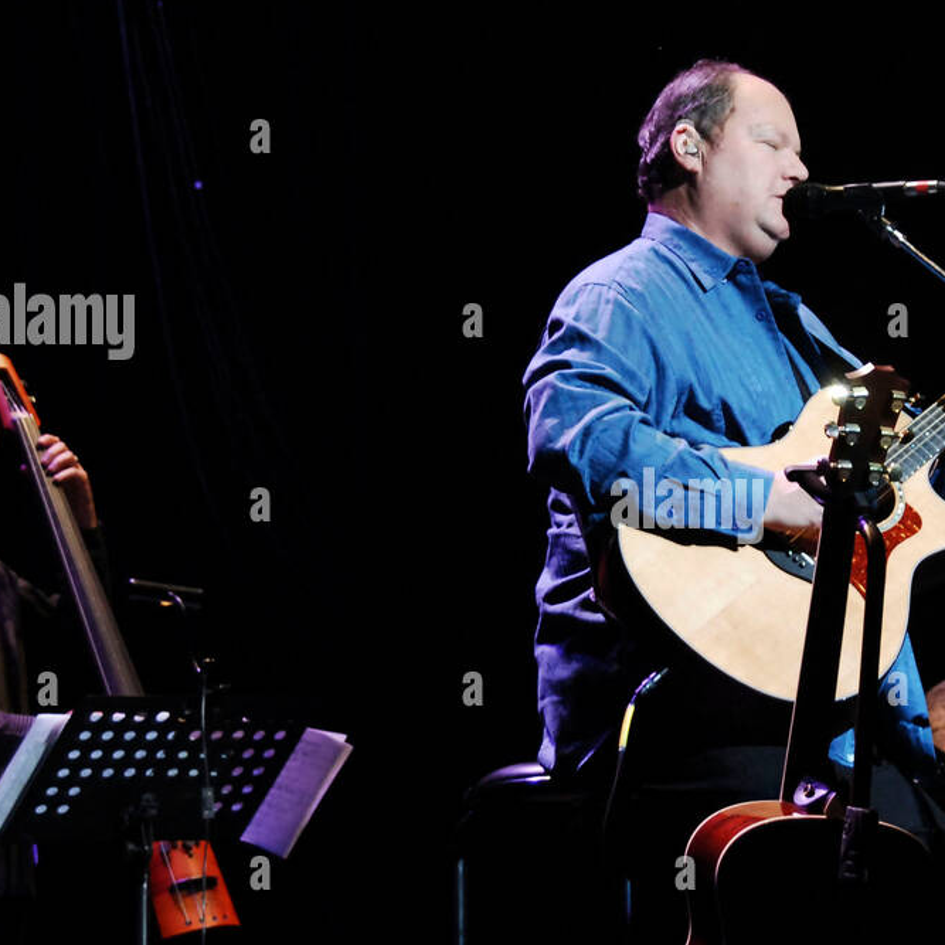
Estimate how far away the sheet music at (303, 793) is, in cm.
379.5
